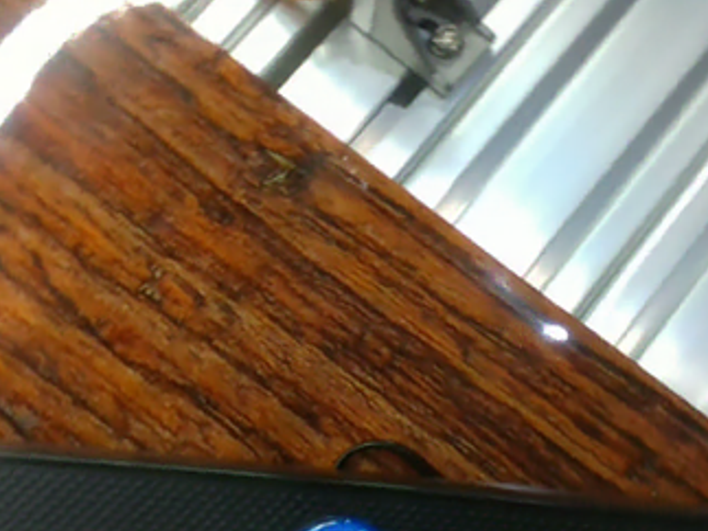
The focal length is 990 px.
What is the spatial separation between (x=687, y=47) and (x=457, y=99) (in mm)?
91

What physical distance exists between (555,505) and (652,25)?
0.198 meters

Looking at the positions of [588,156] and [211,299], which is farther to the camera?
[588,156]

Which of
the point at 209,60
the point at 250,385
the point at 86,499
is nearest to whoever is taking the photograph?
the point at 86,499

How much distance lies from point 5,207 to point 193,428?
3.96 inches

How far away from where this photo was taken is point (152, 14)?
36.1 centimetres

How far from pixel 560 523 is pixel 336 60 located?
7.29 inches

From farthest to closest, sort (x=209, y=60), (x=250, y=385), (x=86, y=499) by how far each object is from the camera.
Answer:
(x=209, y=60) → (x=250, y=385) → (x=86, y=499)

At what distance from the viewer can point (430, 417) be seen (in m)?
0.336

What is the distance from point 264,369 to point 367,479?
0.077m

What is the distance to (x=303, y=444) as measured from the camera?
1.086 ft

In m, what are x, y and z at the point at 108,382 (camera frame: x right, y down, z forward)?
(-0.082, 0.039, 0.332)

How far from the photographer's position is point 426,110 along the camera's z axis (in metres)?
0.363

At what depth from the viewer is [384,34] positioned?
0.354 m

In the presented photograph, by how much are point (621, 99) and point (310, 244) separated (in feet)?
0.423

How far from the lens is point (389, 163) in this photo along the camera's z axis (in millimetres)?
358

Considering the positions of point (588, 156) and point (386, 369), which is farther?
point (588, 156)

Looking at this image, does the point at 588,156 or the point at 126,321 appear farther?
the point at 588,156

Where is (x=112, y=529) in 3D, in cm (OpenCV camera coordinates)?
(-6.4, 7.0, 26.0)

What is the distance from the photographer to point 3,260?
0.338 meters

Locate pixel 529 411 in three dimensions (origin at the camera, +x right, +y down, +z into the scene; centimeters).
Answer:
(6.0, 5.0, 33.8)

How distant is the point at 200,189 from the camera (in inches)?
13.70

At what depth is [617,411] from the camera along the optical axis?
13.35 inches
